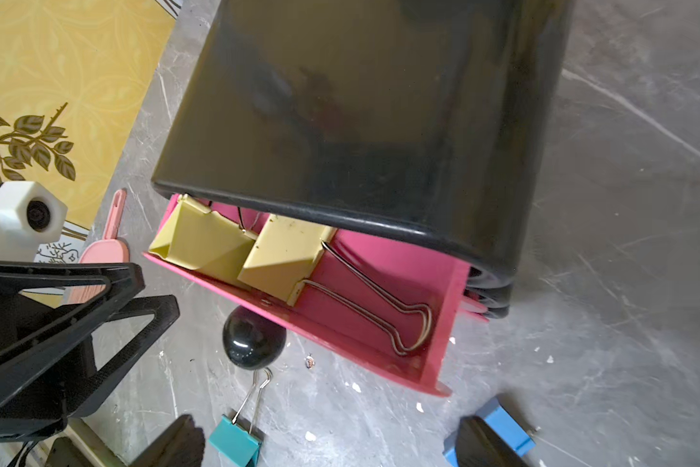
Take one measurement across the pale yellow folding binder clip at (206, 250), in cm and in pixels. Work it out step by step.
Physical size ≈ 3.2 cm
Opposite edges: (195, 271), (225, 217)
Size in pixels = sqrt((225 - 195)^2 + (271 - 217)^2) = 62 px
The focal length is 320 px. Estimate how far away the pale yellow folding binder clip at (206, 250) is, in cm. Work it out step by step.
Distance from the camera = focal length * physical size / size in pixels = 320 * 3.2 / 62 = 16.5 cm
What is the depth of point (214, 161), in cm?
15.8
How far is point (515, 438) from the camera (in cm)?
21.5
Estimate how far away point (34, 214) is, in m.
0.216
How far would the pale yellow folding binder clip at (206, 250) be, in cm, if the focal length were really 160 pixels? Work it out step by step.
Distance from the camera = focal length * physical size / size in pixels = 160 * 3.2 / 62 = 8.3 cm
